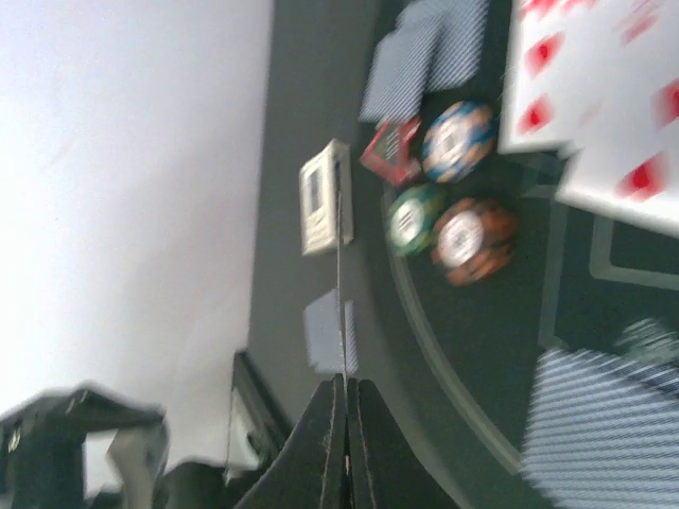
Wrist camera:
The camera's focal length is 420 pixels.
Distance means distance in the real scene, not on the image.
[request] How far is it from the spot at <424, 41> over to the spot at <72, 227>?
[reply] 57.8 centimeters
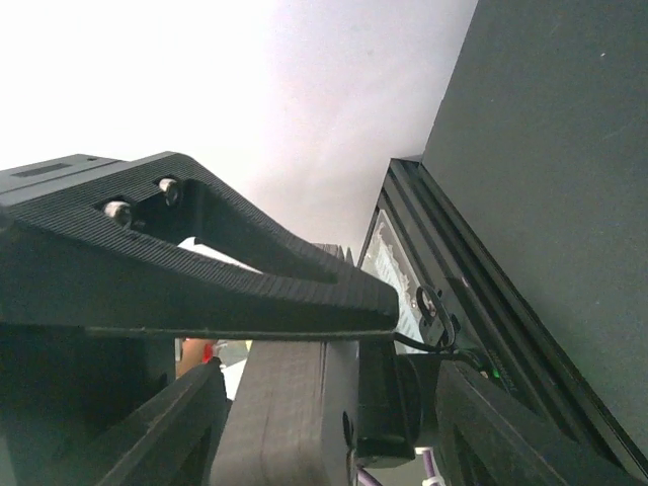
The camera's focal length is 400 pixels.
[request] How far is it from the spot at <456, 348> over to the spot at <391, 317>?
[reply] 25.6 centimeters
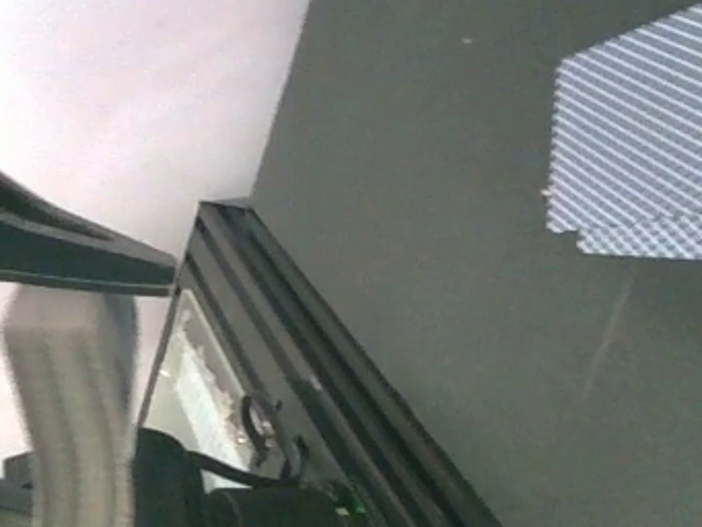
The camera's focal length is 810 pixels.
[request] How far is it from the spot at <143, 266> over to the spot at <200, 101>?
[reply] 44.2 centimeters
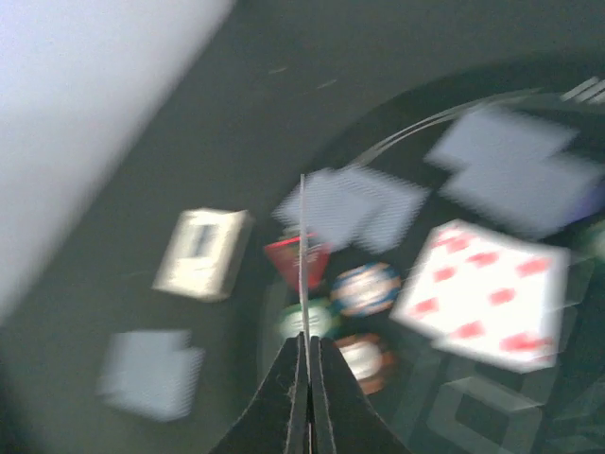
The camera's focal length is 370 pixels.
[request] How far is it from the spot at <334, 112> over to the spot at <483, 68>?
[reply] 15.3 centimeters
